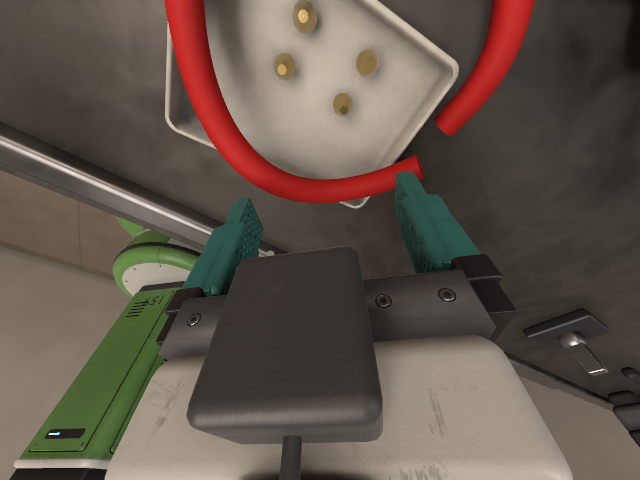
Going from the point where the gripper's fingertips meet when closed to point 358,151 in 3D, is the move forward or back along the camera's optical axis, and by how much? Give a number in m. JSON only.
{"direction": "forward", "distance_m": 0.056}

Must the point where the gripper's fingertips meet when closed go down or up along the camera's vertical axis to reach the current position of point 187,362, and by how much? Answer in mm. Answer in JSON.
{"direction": "down", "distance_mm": 60}

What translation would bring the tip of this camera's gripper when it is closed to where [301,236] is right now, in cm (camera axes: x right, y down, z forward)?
(-2.6, 2.1, 13.2)

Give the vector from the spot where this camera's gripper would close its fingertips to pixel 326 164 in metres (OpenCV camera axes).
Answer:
(0.004, -0.048, 0.065)

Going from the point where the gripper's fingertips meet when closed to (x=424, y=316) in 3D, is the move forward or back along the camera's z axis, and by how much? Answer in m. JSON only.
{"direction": "back", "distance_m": 0.094}

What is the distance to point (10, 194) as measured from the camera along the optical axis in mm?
1121

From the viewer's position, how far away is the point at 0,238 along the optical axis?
132.0 centimetres

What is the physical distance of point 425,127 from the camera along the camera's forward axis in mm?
201

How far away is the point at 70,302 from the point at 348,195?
1.980 metres

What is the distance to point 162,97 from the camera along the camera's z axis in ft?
0.613

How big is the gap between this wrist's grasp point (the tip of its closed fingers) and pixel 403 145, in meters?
0.090

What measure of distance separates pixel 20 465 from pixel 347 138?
84.9 cm

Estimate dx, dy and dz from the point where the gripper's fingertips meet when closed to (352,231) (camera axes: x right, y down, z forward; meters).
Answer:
(0.038, 0.015, 0.126)

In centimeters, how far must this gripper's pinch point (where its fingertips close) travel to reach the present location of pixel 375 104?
10.0

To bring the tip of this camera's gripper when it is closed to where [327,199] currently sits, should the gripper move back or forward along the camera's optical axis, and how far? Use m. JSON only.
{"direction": "forward", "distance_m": 0.034}

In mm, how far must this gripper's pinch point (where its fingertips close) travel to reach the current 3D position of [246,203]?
50

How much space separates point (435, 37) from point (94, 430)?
822mm

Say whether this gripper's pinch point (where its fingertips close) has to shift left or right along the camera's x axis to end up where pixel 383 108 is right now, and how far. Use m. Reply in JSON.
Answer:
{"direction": "right", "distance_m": 0.050}

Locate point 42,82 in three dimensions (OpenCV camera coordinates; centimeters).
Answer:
(-21.8, -12.4, 18.0)

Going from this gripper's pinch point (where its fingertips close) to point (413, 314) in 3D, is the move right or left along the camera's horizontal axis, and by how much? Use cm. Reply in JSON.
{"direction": "right", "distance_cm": 2.3}
